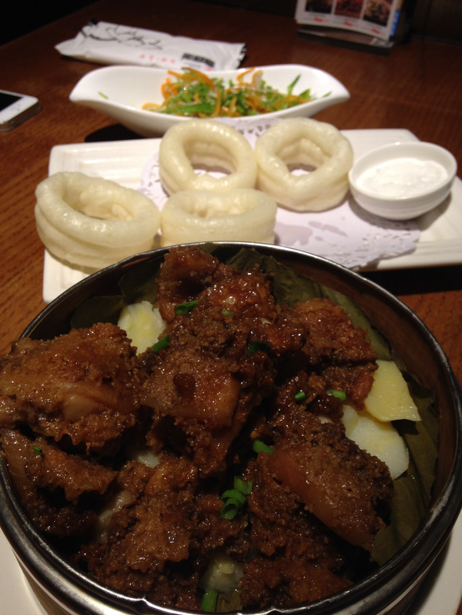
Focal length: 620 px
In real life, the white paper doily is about 17.8 cm long.
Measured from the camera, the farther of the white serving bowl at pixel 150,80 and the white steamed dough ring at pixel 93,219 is the white serving bowl.
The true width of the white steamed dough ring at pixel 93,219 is 7.2 cm.
